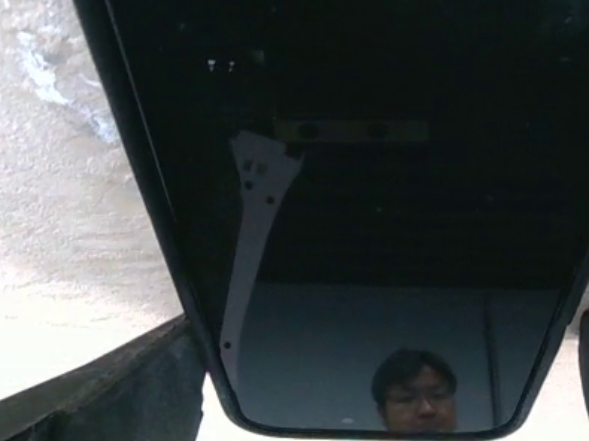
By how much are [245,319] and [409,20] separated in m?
0.07

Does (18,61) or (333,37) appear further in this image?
(18,61)

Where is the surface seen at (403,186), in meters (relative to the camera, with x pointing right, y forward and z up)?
(0.018, 0.103, 0.005)

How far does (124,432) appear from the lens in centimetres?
11.0

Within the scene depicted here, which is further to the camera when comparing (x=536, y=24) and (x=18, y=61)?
(x=18, y=61)

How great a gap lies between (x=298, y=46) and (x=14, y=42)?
0.04 meters

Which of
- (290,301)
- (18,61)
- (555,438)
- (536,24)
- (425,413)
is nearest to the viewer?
(536,24)

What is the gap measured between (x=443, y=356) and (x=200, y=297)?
0.172ft

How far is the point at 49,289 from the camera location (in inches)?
6.10

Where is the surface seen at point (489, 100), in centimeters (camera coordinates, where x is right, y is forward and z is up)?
(2.8, 8.8, 1.7)

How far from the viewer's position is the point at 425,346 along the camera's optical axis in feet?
0.44

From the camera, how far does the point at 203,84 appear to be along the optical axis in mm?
94

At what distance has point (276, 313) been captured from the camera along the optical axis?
0.13 metres

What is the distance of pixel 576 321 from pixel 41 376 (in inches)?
5.59

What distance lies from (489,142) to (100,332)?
112 millimetres

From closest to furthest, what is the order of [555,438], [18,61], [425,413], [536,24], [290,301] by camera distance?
[536,24] → [18,61] → [290,301] → [425,413] → [555,438]

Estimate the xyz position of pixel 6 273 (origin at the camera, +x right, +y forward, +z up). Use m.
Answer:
(-0.060, 0.152, -0.011)

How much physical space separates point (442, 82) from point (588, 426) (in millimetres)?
138

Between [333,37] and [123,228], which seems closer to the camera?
[333,37]

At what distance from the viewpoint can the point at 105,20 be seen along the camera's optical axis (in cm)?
8.9

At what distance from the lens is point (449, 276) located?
0.385ft

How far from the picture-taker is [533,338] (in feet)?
0.42

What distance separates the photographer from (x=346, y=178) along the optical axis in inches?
4.06
